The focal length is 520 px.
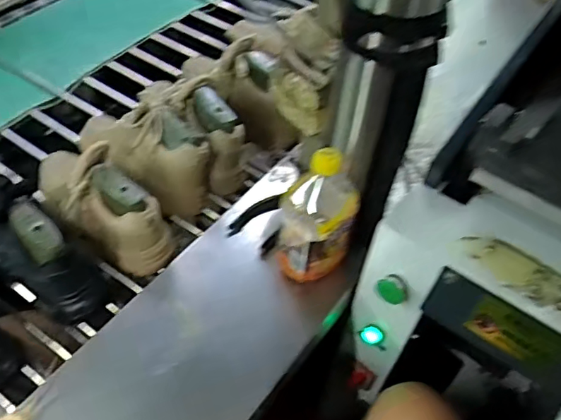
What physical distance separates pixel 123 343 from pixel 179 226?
71.7 centimetres

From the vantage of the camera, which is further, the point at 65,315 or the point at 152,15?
the point at 152,15

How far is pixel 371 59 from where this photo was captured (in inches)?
25.57

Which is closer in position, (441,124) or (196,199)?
(196,199)

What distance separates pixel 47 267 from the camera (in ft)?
2.22

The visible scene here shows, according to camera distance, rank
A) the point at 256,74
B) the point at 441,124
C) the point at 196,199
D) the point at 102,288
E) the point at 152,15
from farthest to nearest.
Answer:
the point at 152,15 → the point at 441,124 → the point at 256,74 → the point at 196,199 → the point at 102,288

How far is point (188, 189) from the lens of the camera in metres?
0.87

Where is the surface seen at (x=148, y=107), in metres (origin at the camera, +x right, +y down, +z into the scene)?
(-0.224, -0.167, 0.893)

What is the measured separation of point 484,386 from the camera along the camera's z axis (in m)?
0.97

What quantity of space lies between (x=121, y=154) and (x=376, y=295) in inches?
19.29

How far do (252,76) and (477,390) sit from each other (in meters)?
0.73

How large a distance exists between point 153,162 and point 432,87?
0.69 m

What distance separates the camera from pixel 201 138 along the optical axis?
84.7cm

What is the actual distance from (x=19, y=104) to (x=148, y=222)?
0.57 meters

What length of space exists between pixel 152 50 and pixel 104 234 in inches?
27.10

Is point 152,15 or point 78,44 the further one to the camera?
point 152,15

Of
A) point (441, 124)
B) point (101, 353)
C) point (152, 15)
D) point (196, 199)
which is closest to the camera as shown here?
point (101, 353)

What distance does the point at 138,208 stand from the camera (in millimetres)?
744

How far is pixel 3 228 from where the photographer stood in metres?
0.73

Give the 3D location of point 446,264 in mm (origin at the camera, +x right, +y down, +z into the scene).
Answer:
(195, 68, 627)

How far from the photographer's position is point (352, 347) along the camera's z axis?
0.85 metres

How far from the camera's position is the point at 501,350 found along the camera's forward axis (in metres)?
0.62

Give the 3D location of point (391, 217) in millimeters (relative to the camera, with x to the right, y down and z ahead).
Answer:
(135, 12, 657)
